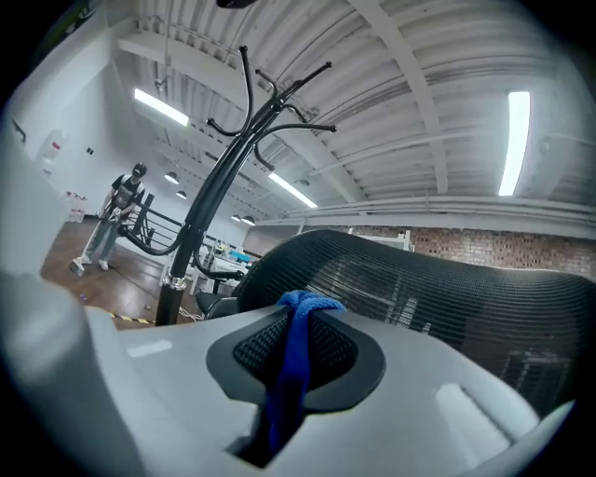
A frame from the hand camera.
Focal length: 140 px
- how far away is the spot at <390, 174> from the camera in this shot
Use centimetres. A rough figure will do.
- 209 cm.
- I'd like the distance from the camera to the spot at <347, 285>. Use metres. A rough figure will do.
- 0.10 m.
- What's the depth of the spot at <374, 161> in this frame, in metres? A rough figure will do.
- 2.00 m.
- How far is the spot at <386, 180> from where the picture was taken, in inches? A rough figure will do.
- 89 in.
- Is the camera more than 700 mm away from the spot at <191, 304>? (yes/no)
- Yes.
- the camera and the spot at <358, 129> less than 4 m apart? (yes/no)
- Yes.
